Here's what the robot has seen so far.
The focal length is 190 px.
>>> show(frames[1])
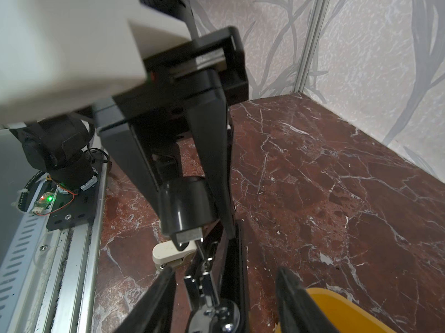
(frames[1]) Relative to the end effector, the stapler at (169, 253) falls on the left.
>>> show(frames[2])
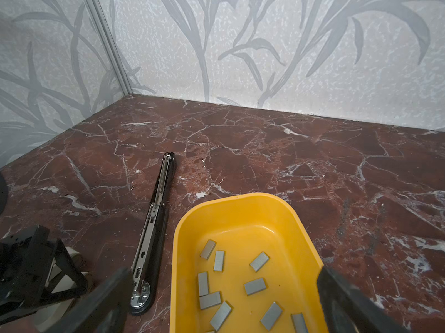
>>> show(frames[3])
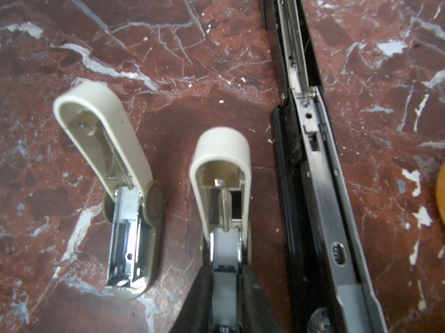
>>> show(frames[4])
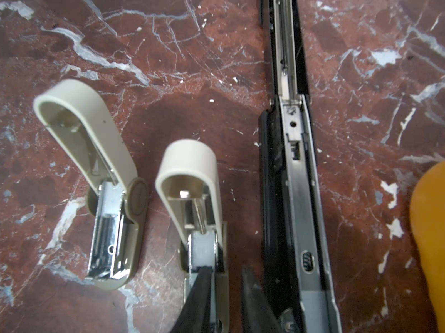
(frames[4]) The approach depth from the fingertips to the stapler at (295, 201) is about 21 mm.
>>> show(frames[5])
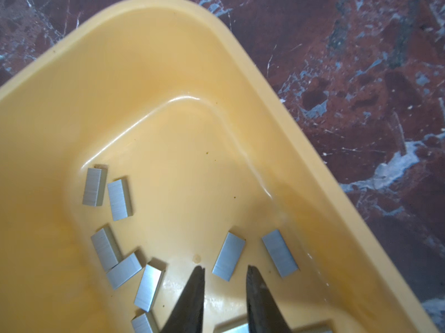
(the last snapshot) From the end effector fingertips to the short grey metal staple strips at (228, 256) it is 32 mm.
